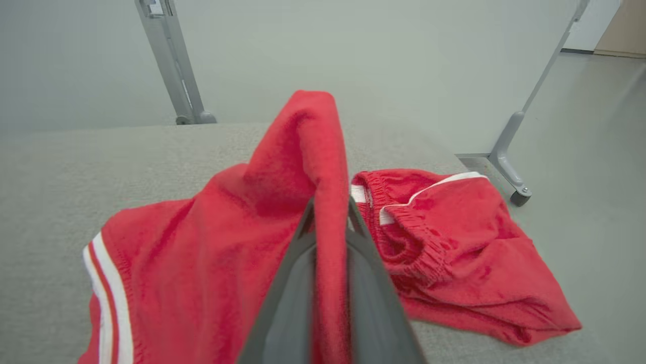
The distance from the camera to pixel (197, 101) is 67.8 cm.
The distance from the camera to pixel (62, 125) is 65.0 cm.
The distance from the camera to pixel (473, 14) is 62.1 cm.
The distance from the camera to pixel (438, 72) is 71.2 cm.
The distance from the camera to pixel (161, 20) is 54.1 cm.
